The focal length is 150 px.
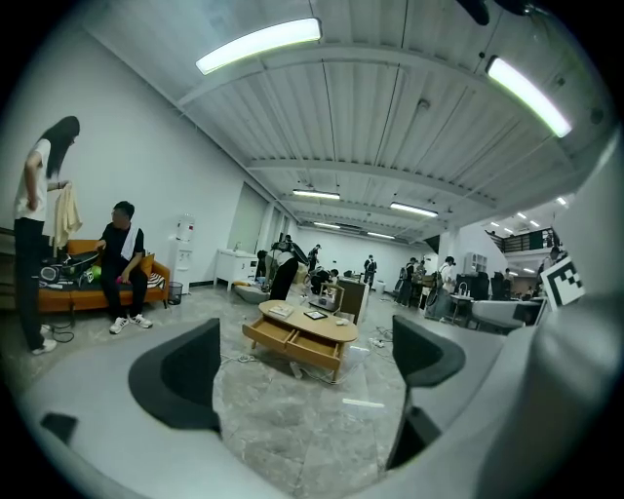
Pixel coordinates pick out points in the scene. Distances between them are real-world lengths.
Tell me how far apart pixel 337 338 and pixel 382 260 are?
15.884 feet

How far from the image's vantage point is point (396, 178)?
2.182m

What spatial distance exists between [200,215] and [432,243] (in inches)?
276.28

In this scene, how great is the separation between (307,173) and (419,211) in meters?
2.676

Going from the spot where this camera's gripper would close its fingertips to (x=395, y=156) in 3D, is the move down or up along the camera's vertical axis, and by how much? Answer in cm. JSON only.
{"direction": "up", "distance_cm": 153.8}

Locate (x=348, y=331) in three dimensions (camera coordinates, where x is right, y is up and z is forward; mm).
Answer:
(323, -720, 1164)

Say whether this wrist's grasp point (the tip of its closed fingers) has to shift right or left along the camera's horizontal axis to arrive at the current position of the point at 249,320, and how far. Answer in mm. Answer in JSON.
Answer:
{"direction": "left", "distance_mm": 852}

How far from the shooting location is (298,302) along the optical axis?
3.057 meters

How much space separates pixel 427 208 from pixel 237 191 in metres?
4.722

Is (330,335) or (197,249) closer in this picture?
(330,335)

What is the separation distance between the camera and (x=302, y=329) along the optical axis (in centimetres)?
109.1

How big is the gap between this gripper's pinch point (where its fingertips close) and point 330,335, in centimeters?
113.5

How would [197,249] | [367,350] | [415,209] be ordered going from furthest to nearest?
[415,209], [197,249], [367,350]

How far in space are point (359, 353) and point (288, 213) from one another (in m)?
4.843

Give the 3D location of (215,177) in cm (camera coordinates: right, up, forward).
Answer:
(-180.1, 135.3, 234.0)

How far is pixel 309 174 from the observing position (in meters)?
2.991

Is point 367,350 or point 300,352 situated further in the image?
point 367,350

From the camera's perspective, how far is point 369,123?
1.476 meters

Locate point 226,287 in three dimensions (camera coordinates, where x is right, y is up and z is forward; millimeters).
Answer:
(-1822, -815, 2871)

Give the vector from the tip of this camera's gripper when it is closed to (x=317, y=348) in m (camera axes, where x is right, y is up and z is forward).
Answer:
(0.038, -0.712, 0.899)

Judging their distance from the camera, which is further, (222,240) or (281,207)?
(281,207)

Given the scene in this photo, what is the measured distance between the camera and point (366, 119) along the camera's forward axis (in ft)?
4.695

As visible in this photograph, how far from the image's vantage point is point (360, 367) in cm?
121.7

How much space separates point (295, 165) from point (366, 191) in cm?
181.7

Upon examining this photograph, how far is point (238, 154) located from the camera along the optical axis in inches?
96.92

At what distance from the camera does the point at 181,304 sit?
1557mm

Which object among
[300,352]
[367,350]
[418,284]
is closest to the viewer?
[300,352]
